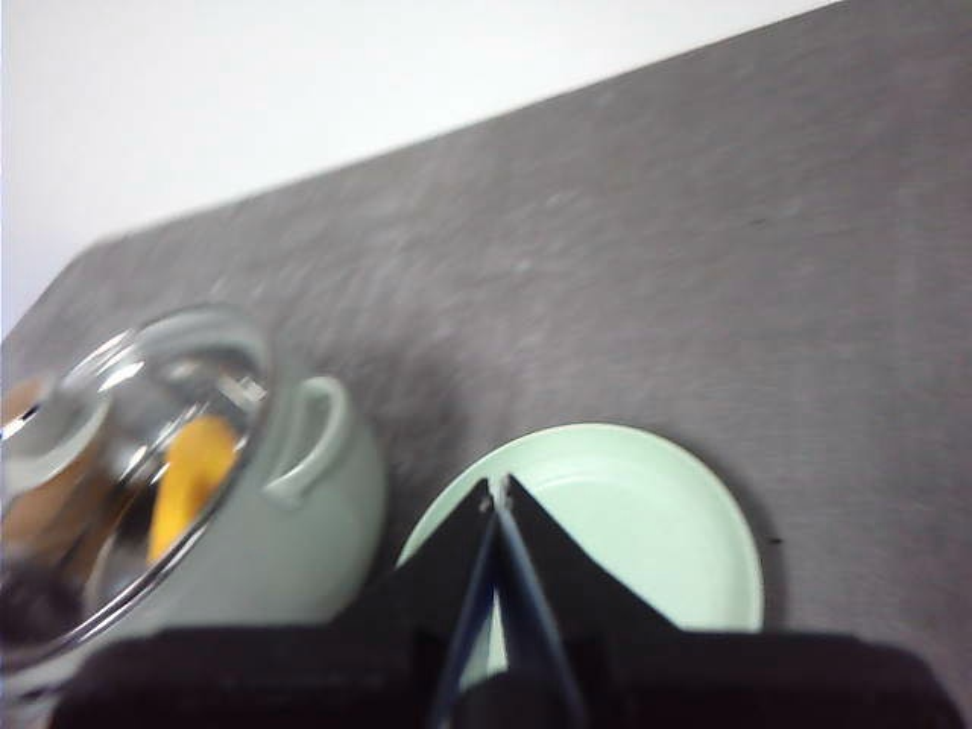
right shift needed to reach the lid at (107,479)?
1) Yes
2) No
2) No
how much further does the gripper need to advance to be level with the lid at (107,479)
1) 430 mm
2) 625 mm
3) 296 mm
3) 296 mm
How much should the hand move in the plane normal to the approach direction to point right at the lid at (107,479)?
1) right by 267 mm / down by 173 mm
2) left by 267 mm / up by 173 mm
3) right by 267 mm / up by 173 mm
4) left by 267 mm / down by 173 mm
4) left by 267 mm / down by 173 mm
